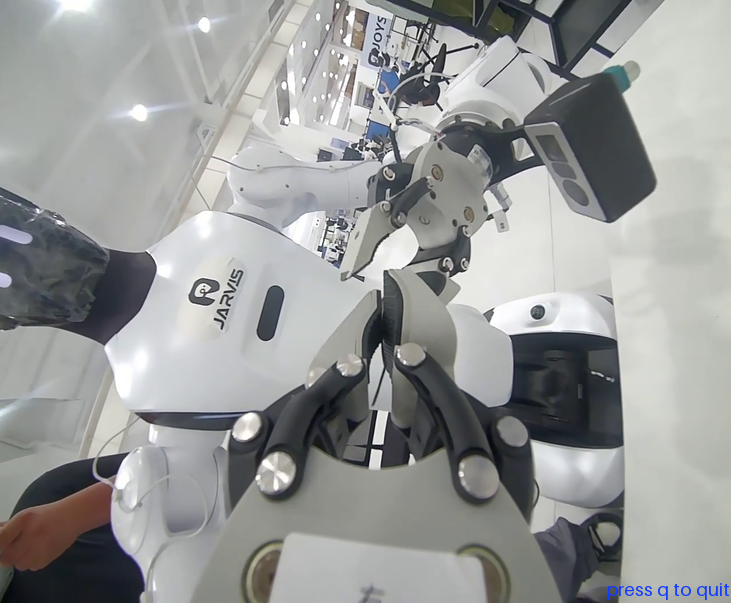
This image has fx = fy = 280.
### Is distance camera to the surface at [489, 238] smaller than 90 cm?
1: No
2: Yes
1

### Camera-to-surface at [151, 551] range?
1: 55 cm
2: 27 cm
2

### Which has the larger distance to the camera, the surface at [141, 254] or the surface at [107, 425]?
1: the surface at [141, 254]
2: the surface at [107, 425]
2

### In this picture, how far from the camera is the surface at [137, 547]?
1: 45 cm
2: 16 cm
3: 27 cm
3

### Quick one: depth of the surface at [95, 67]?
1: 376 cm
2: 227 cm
2

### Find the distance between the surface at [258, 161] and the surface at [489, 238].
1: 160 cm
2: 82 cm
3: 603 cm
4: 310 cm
1

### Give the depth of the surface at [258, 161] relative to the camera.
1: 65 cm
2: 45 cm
2

